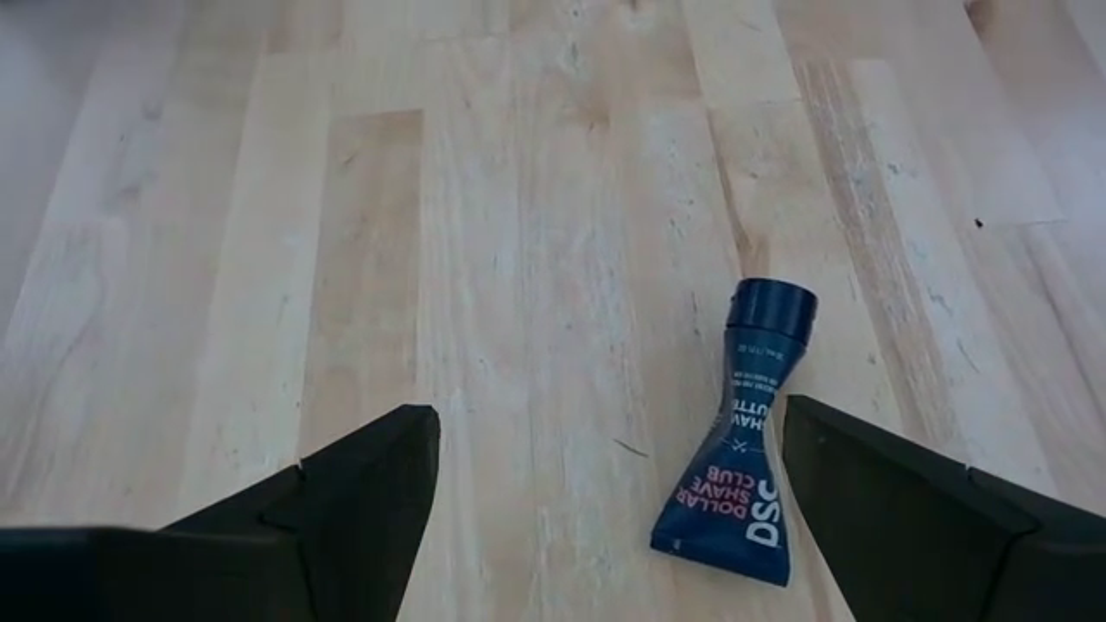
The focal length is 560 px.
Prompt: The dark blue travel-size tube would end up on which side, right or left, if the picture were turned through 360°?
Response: right

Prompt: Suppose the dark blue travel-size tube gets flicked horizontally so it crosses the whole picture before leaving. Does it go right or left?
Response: left

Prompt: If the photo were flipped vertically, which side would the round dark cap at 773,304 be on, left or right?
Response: right

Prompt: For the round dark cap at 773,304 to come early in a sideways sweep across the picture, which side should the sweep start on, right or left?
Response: right

